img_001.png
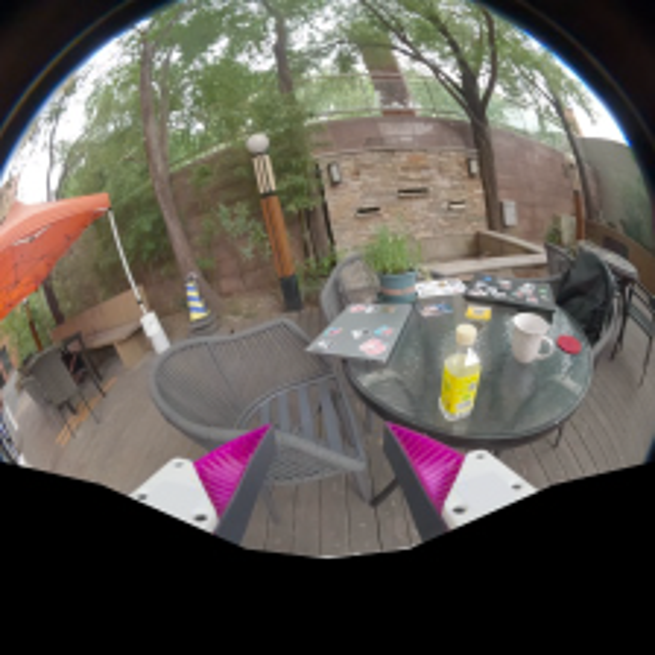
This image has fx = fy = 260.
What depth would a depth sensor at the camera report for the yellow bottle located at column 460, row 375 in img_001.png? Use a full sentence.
The image puts the yellow bottle located at column 460, row 375 in img_001.png at a depth of 337 mm.
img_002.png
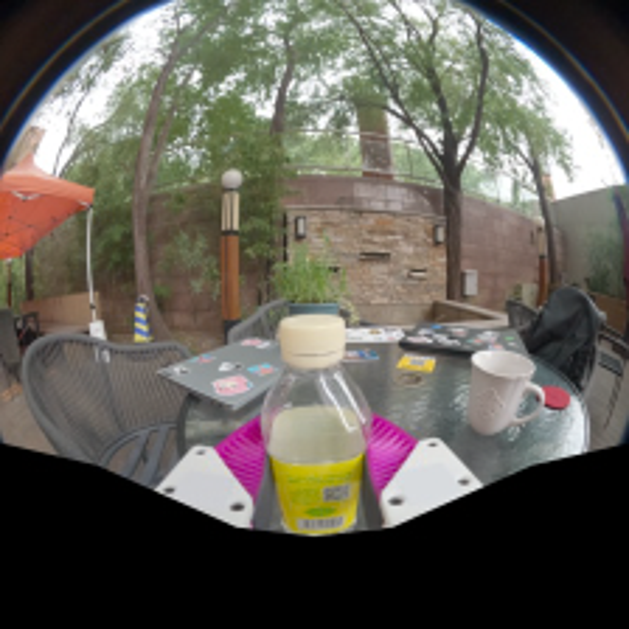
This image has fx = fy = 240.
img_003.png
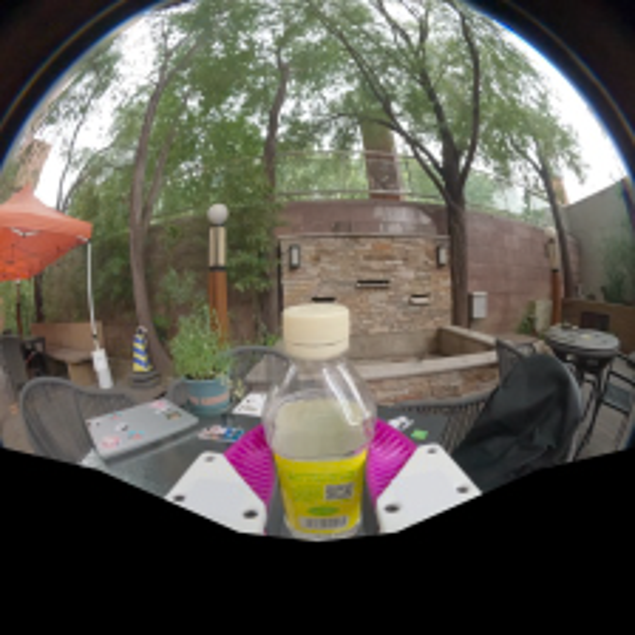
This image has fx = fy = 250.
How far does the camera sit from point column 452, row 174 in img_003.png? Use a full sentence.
The camera is separated from point column 452, row 174 in img_003.png by 2885 mm.
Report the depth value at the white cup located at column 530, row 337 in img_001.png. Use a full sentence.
The camera is separated from the white cup located at column 530, row 337 in img_001.png by 405 mm.
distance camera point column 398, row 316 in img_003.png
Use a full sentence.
From the look of it, point column 398, row 316 in img_003.png is 3350 mm from the camera.
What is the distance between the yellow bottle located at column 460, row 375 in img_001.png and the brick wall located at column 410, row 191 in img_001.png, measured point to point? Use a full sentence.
The yellow bottle located at column 460, row 375 in img_001.png and the brick wall located at column 410, row 191 in img_001.png sit about 3428 mm from each other.
